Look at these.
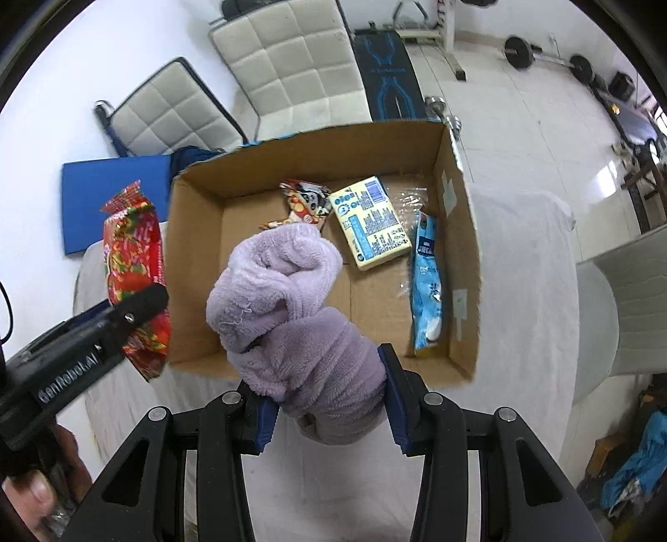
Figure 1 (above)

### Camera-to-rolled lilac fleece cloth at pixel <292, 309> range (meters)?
The rolled lilac fleece cloth at pixel <292, 309> is at a depth of 0.084 meters.

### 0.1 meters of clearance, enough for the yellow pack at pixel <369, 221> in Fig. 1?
Yep

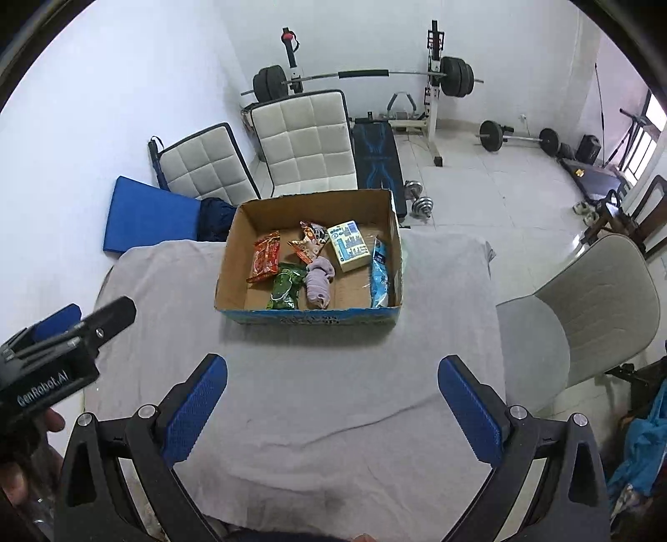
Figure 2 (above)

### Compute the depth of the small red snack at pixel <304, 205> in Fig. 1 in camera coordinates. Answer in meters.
The distance between the camera and the small red snack at pixel <304, 205> in Fig. 1 comes out to 0.307 meters.

